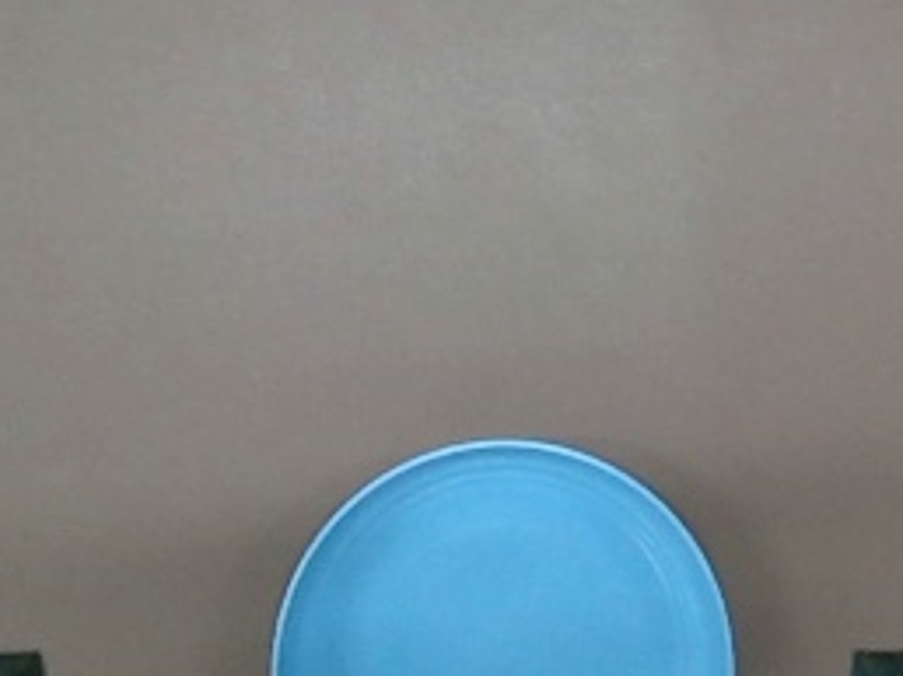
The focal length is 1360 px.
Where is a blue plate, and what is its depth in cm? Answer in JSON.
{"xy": [502, 656], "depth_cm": 60.0}
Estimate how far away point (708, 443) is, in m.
0.613
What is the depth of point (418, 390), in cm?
60.9
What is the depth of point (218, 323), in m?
0.607
